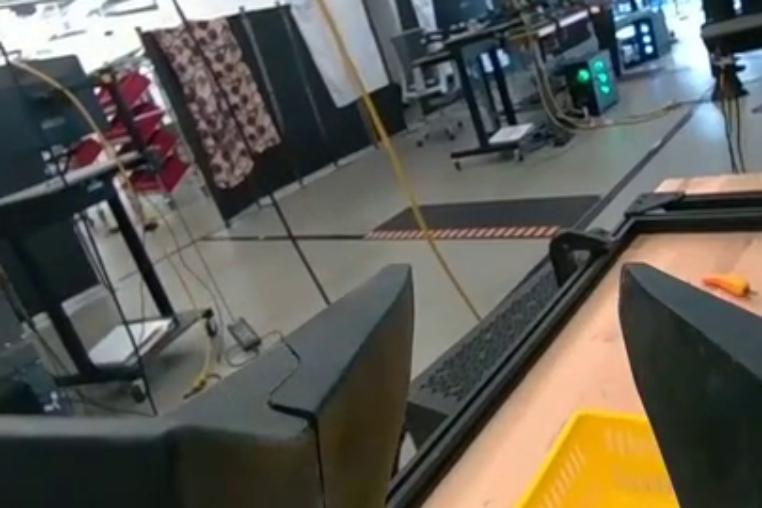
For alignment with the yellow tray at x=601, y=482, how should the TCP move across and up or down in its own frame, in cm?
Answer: right by 7.1 / down by 24.4
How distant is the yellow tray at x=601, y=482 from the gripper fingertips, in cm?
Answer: 32.1
